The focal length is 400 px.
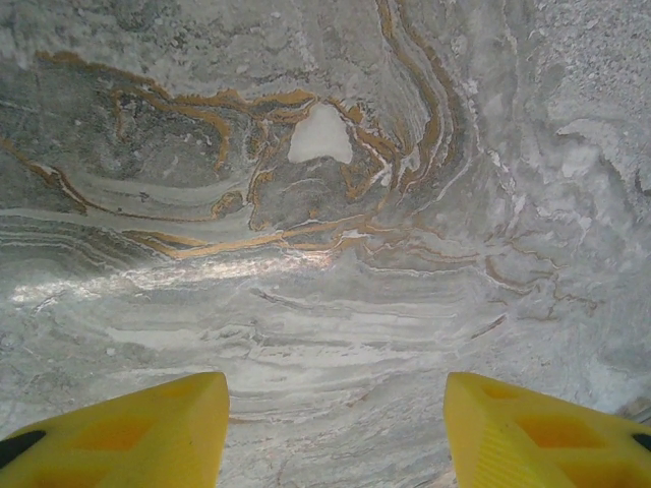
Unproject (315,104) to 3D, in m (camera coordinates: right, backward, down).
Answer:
(-0.004, -0.112, -0.040)

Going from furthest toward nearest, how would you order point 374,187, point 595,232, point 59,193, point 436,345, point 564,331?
point 564,331 > point 595,232 > point 436,345 > point 374,187 > point 59,193

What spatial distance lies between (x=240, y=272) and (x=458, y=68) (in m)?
0.096

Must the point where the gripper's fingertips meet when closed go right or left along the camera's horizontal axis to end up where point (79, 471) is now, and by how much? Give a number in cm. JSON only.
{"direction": "left", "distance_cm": 3.8}

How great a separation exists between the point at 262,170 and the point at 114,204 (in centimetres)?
4.0

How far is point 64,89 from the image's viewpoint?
0.085 metres

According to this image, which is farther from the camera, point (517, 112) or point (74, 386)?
point (517, 112)

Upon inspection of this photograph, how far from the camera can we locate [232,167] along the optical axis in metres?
0.110

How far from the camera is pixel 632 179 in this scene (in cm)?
20.9

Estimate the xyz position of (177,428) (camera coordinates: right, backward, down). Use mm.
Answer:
(-26, -66, 31)

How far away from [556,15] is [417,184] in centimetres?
7.5

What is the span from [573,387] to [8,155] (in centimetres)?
37.2

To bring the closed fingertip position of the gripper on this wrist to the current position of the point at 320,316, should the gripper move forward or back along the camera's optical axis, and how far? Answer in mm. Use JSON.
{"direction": "forward", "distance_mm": 58}

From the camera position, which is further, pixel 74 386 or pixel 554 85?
pixel 554 85

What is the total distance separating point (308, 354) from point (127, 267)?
0.077 m

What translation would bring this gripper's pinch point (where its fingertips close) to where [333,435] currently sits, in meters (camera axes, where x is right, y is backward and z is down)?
(0.000, -0.098, 0.057)

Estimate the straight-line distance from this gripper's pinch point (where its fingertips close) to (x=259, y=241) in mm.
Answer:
53

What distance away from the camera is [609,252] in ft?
0.774

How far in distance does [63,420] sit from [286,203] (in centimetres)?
7.7

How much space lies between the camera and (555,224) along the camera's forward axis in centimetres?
19.6

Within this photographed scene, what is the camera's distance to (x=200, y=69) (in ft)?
0.312

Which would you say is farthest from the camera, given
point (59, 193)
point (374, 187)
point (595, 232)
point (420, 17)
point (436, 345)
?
point (595, 232)

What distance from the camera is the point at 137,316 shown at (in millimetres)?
117

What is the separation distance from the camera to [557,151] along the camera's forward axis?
0.171m

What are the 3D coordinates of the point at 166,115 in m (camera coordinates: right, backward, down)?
(-0.040, -0.096, -0.031)

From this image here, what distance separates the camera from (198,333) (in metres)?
0.129

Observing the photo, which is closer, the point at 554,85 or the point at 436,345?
the point at 554,85
